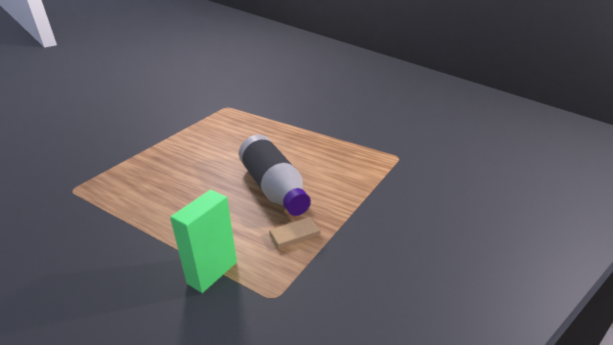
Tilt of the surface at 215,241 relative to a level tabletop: 90 deg
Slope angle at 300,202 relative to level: 90 deg
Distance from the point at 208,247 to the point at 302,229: 117 millimetres
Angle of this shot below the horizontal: 33 deg
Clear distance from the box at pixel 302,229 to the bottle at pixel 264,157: 6 millimetres
